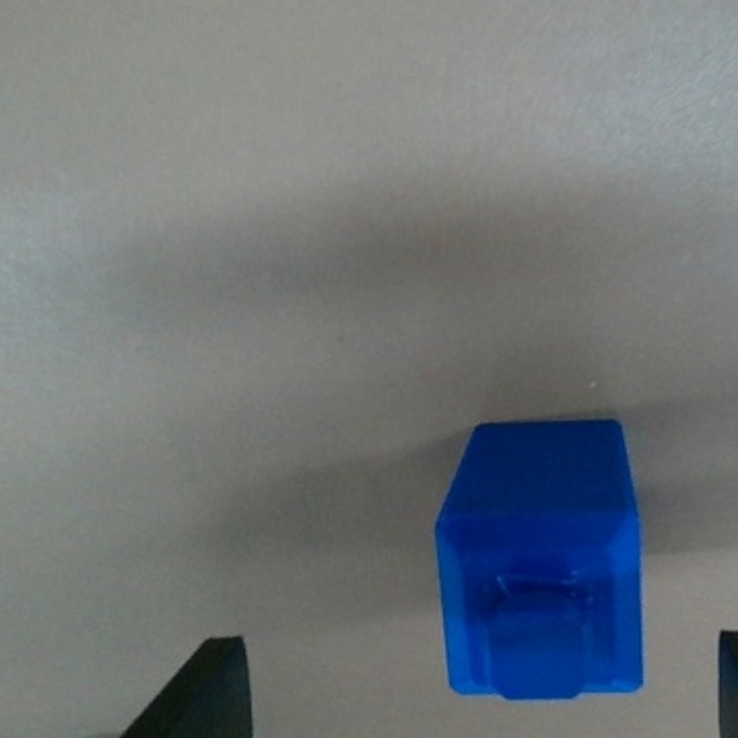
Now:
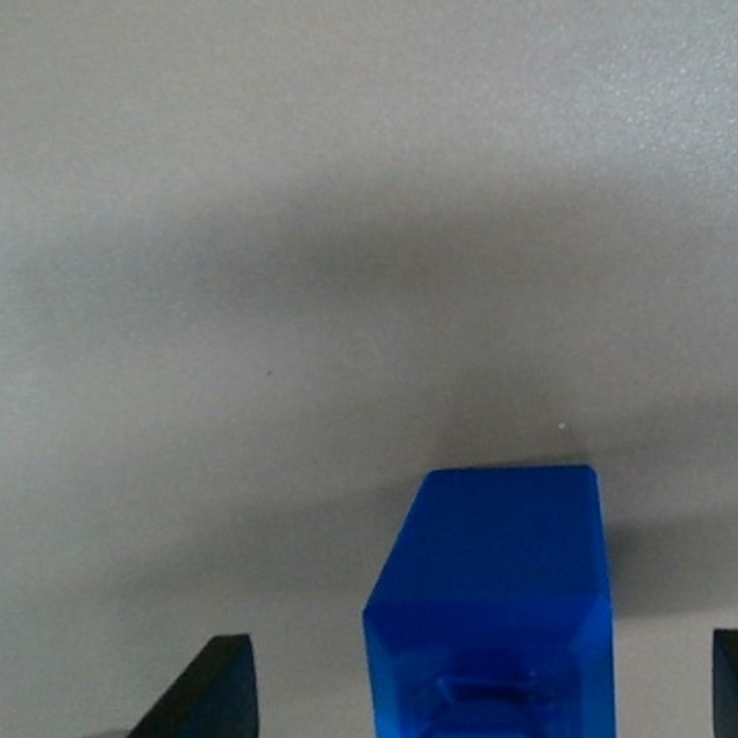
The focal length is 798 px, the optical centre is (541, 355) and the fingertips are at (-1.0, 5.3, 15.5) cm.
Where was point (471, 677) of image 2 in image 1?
[524, 575]
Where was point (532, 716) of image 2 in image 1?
[576, 604]
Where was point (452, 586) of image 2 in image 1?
[508, 505]
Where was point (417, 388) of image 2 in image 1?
[467, 353]
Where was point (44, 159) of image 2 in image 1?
[149, 155]
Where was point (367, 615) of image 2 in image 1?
[438, 528]
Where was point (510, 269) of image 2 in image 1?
[548, 250]
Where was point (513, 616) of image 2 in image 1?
[559, 527]
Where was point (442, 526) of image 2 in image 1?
[494, 464]
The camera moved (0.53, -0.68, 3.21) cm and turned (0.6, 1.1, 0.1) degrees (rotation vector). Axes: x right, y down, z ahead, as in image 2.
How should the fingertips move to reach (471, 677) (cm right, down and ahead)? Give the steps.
Same point in image 1: (524, 575)
Lens distortion: small
Without the rotation = (524, 575) rotated by (-0.6, -1.1, -0.1) degrees = (509, 584)
Shift in y = 584 − 677 = -93 px
Pixels from centre = 584 − 355 = 229 px
Depth = (focal length × move down − pixels from centre × move ahead) ÷ shift = (798 × (-0.68) − 229 × 3.21) ÷ (-93) = (-542.64 − 735.09) ÷ (-93) = -1277.73 ÷ (-93) = 13.7 cm
Right of the camera = (x − centre x) × depth ÷ focal length = (471 − 541) × 13.7 ÷ 798 = -1.2 cm
Down from the camera = (y − centre y) × depth ÷ focal length = (677 − 355) × 13.7 ÷ 798 = 5.5 cm
From the fingertips = (right, down, depth) − fingertips = (-1.2, 5.5, 13.7) − (-1.0, 5.3, 15.5) = (-0.2, 0.2, -1.8) cm
Between the fingers? yes
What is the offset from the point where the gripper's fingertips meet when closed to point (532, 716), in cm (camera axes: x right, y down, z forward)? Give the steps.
Same point in image 1: (576, 604)
Lens distortion: small
Without the rotation = (576, 604) rotated by (-0.6, -1.1, -0.1) degrees = (561, 613)
Shift in y = 613 − 716 = -103 px
Pixels from centre = 613 − 355 = 258 px
Depth = (focal length × move down − pixels from centre × move ahead) ÷ shift = (798 × (-0.68) − 258 × 3.21) ÷ (-103) = (-542.64 − 828.18) ÷ (-103) = -1370.82 ÷ (-103) = 13.3 cm
Right of the camera = (x − centre x) × depth ÷ focal length = (532 − 541) × 13.3 ÷ 798 = -0.1 cm
Down from the camera = (y − centre y) × depth ÷ focal length = (716 − 355) × 13.3 ÷ 798 = 6.0 cm
From the fingertips = (right, down, depth) − fingertips = (-0.1, 6.0, 13.3) − (-1.0, 5.3, 15.5) = (0.9, 0.7, -2.2) cm
Between the fingers? yes
